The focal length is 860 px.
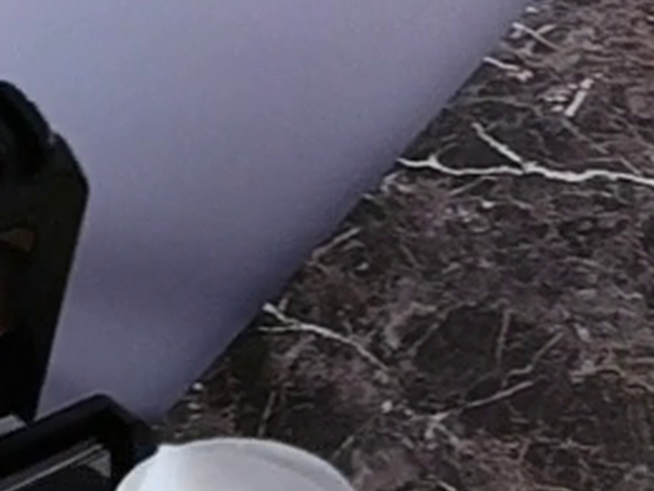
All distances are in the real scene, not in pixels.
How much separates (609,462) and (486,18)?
18.46 inches

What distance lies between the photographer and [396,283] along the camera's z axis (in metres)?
0.61

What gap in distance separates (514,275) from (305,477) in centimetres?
48.1

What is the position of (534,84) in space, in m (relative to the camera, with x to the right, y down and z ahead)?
(0.163, -0.124, 0.655)

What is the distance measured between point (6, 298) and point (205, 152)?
1.900 ft

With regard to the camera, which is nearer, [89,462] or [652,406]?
[89,462]

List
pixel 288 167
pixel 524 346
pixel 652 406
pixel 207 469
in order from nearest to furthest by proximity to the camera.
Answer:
pixel 207 469, pixel 652 406, pixel 524 346, pixel 288 167

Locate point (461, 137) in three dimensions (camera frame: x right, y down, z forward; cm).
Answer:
(10.6, -8.4, 66.8)

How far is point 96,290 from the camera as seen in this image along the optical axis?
0.66 metres

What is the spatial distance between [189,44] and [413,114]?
0.21 m

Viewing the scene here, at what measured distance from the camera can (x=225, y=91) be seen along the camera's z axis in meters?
0.66

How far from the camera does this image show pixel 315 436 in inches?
21.80

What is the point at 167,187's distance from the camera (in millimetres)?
663

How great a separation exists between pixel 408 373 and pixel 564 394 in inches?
4.51

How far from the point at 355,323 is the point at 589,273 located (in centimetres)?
17.6

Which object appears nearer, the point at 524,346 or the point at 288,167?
the point at 524,346

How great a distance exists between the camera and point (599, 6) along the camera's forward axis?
2.180 ft

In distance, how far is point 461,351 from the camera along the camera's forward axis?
0.52 m

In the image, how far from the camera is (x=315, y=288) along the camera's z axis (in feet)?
2.17

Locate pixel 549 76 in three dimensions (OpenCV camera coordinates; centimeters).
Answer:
(17.4, -13.0, 65.0)

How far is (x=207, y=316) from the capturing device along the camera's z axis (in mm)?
711

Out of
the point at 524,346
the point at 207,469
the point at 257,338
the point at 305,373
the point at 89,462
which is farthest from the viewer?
the point at 257,338

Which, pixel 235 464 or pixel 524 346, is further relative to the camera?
pixel 524 346
